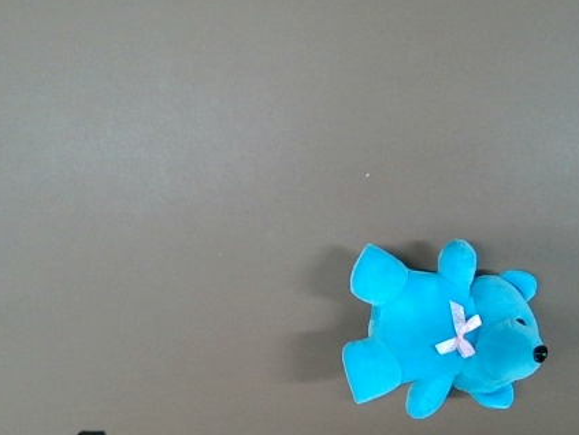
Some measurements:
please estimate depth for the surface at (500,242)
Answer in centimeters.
52.6 centimeters
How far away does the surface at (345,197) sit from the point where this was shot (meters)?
0.534 meters
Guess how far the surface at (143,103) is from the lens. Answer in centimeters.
54.0 centimeters
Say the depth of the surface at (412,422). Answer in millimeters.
570 millimeters
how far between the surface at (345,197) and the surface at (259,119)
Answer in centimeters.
11.5 centimeters
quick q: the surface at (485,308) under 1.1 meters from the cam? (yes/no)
yes
